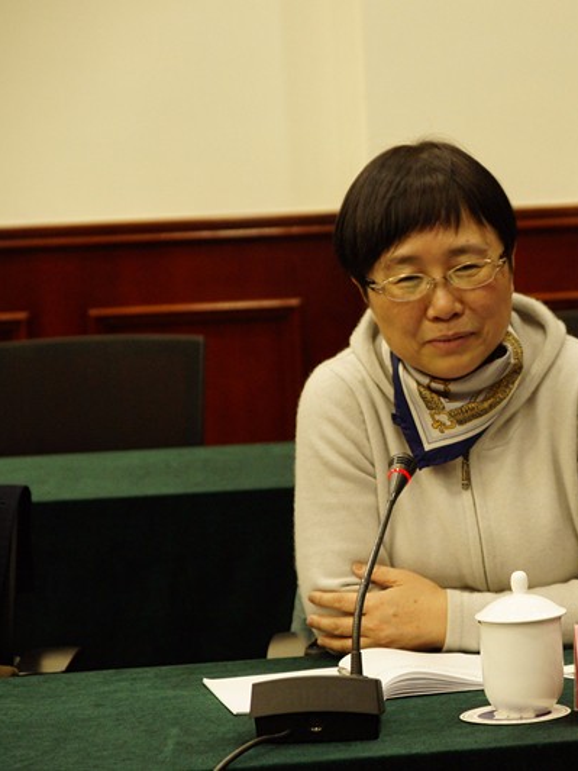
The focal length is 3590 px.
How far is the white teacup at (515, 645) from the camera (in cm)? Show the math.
Edges: (520, 570), (520, 717)
Physical size ≈ 13.7 cm
Size in pixels = 717 - 570 = 147 px
Depth = focal length · physical size / size in pixels = 3590 · 13.7 / 147 = 334.6 cm
